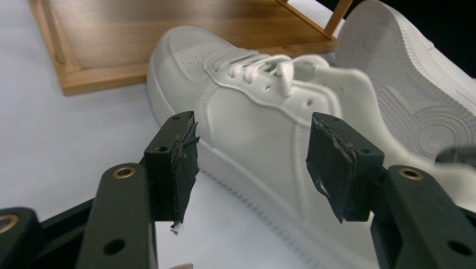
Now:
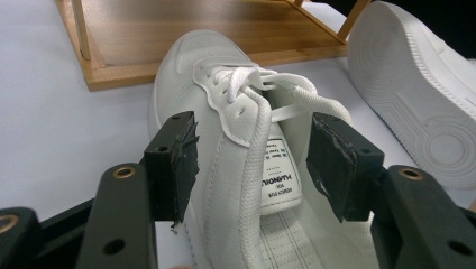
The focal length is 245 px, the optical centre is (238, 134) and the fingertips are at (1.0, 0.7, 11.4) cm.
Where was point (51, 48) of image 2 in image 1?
[23, 52]
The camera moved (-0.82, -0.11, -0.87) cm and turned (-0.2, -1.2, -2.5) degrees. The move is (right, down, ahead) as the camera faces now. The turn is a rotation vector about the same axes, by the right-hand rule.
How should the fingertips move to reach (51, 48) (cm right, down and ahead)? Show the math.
Same point in image 1: (23, 52)
Lens distortion: small
With the camera's turn undone = (23, 52) rotated by (0.2, 1.2, 2.5) degrees = (35, 43)
Shift in x = 35 - 51 = -16 px
Pixels from centre = 35 - 238 = -203 px
Depth = (focal length * move right - pixels from centre * move ahead) / shift = (245 * (-0.82) - (-203) * (-0.87)) / (-16) = (-200.9 - 176.61) / (-16) = -377.51 / (-16) = 23.6 cm
Right of the camera ~ -18.3 cm
Down from the camera ~ -8.4 cm
Offset = (right, down, depth) - fingertips = (-18.3, -8.4, 23.6) - (1.0, 0.7, 11.4) = (-19.3, -9.1, 12.2) cm
Between the fingers? no
